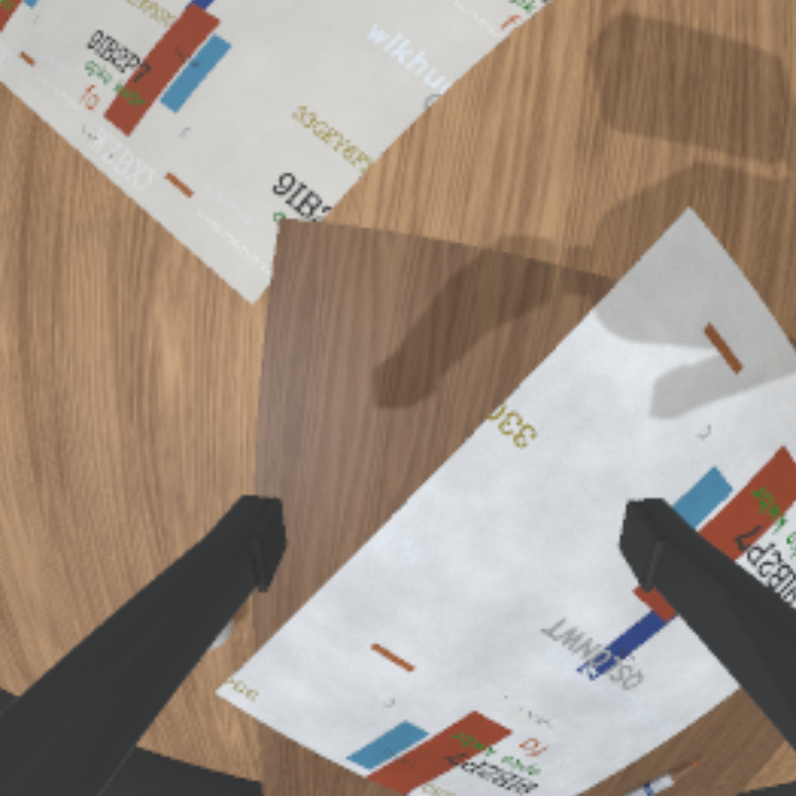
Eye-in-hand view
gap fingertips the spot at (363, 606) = 9.8 cm
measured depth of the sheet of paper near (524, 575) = 19.3 cm
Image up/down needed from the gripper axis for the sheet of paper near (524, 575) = down
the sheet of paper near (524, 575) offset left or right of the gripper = right 3.1 cm
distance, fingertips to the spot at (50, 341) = 17.6 cm
